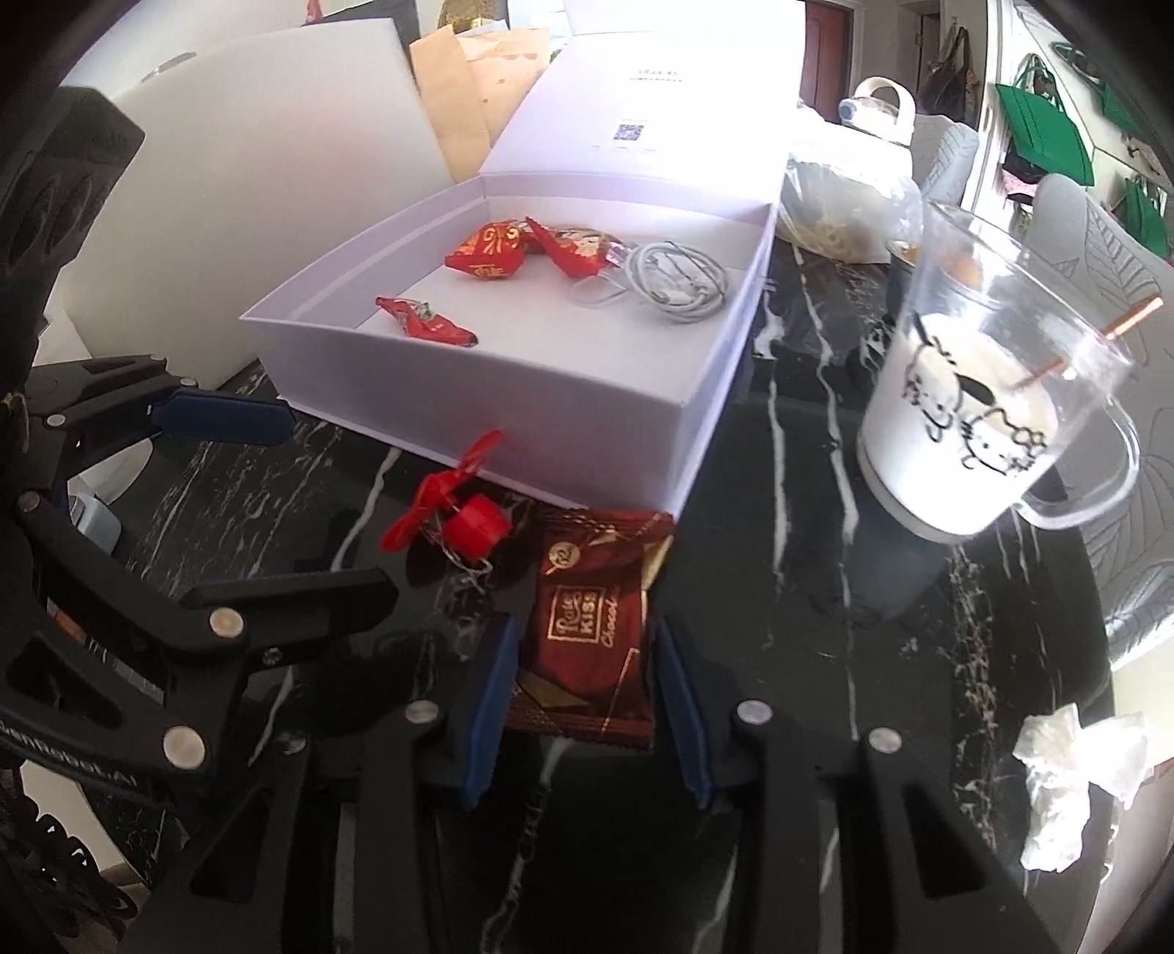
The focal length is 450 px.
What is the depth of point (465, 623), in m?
0.14
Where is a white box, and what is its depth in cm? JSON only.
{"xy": [605, 402], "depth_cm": 11.3}
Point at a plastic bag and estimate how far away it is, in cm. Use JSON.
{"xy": [845, 200], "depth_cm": 24.0}
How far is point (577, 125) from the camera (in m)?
0.25
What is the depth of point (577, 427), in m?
0.12
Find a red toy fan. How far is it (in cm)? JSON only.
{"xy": [475, 528], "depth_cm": 13.2}
